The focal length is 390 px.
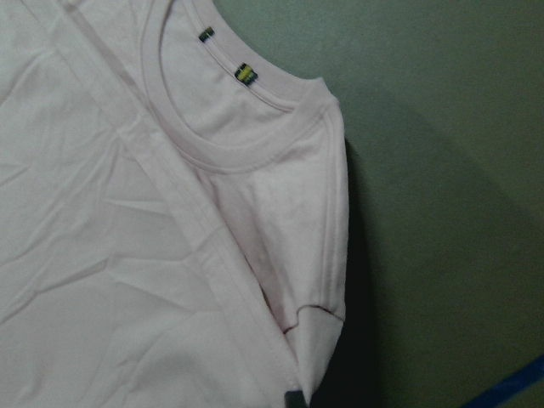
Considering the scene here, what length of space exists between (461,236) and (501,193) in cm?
3.7

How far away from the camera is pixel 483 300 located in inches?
9.52

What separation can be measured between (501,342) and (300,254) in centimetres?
13.6

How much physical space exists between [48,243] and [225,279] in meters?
0.19

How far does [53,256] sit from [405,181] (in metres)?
0.29

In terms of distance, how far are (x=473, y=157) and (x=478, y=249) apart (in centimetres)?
6.0

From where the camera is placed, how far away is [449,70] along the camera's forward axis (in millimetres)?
266

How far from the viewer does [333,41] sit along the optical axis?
0.949ft

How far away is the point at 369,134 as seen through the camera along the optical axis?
10.81 inches

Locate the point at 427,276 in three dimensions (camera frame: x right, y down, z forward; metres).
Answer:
(0.099, 0.047, 0.252)

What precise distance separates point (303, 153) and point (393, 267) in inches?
3.74

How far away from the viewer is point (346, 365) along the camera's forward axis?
10.16 inches

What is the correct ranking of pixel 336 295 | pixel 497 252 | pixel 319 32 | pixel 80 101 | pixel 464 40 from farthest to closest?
pixel 80 101, pixel 319 32, pixel 464 40, pixel 497 252, pixel 336 295

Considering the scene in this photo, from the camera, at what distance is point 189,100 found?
0.992 ft

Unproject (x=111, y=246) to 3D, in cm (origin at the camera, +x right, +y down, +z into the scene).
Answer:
(-12.6, 3.5, 30.7)

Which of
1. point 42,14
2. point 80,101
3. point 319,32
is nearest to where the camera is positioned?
point 319,32

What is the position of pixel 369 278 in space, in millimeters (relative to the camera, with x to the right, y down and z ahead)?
(64, 50, 261)

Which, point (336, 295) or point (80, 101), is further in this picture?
point (80, 101)

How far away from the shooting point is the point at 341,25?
29.0 cm

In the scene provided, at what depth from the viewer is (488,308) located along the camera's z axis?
0.789 ft

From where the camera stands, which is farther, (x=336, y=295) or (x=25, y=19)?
(x=25, y=19)

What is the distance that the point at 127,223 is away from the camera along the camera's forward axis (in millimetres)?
304
